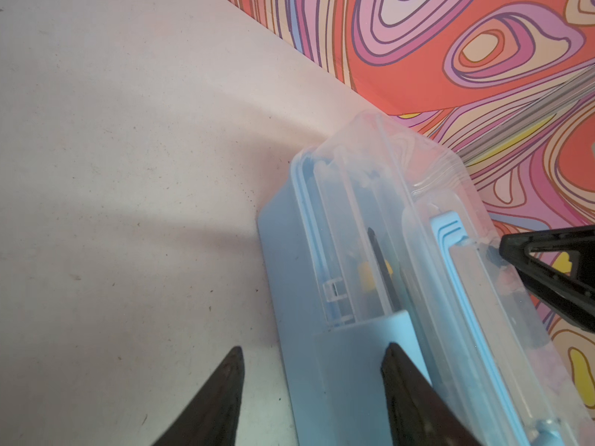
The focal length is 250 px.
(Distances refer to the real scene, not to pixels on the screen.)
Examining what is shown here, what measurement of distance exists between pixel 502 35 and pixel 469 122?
0.658ft

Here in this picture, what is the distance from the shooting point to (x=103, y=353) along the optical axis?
0.443 ft

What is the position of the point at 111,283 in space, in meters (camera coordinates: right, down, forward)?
(-0.104, 0.032, 0.148)

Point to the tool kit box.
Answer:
(285,270)

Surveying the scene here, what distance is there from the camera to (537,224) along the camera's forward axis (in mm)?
545

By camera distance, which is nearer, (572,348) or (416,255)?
(416,255)

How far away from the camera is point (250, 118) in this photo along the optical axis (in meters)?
0.27

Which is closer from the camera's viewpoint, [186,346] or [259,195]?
[186,346]

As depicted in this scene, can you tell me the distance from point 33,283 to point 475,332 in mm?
208

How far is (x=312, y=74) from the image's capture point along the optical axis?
1.277ft

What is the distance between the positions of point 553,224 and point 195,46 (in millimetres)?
748

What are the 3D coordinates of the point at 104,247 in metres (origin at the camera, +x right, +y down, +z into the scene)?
(-0.112, 0.013, 0.153)

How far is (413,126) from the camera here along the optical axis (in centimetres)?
60.2

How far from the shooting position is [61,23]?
0.630 feet

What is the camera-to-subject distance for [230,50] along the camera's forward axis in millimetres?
293

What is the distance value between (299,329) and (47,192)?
16.3cm

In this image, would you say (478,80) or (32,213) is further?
(478,80)

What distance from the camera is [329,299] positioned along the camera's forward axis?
134 millimetres
